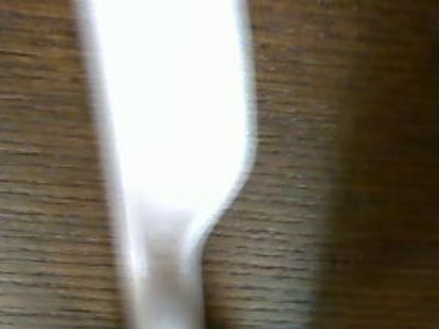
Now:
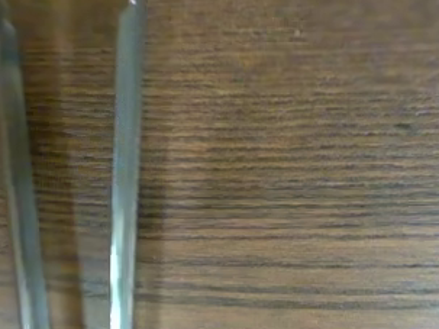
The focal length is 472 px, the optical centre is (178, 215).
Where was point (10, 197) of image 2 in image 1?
out of view
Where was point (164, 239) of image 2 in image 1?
out of view
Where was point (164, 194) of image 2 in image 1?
out of view
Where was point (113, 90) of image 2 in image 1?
out of view
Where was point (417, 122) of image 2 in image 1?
out of view
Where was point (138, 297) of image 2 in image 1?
out of view
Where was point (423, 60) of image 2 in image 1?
out of view
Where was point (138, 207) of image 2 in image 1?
out of view
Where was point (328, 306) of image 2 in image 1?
out of view
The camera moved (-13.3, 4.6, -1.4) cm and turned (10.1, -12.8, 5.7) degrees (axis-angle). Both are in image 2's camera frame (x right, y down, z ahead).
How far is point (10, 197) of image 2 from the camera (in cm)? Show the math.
Same point in image 1: out of view, so can't triangulate
Estimated depth ~ 13.3 cm
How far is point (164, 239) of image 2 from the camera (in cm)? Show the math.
Same point in image 1: out of view, so can't triangulate
Estimated depth ~ 12.9 cm
